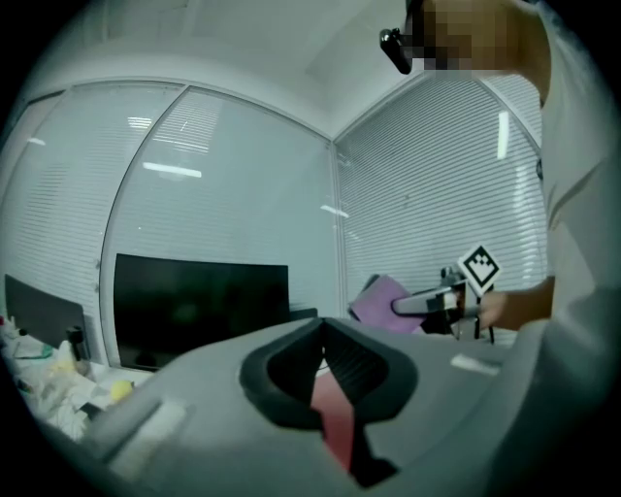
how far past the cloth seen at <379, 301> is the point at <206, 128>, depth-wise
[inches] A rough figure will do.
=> 15
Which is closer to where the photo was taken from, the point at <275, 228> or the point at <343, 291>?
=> point at <275, 228>
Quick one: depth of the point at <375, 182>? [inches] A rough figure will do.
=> 34
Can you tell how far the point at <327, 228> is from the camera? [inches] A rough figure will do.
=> 40
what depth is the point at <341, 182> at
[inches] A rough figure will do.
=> 44
